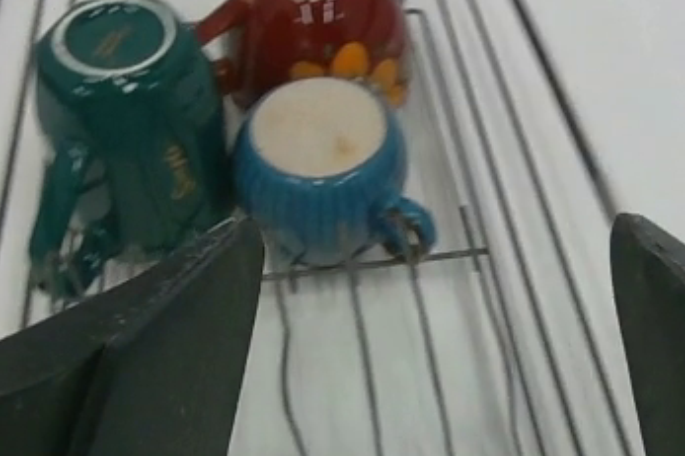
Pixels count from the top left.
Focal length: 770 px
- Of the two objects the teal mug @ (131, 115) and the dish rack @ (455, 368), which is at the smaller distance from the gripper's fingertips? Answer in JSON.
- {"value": "teal mug"}
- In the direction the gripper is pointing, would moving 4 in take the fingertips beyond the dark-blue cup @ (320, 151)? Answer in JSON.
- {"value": false}
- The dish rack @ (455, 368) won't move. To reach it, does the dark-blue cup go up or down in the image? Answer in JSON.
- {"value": "down"}
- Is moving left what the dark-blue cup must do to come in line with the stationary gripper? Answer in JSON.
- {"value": false}
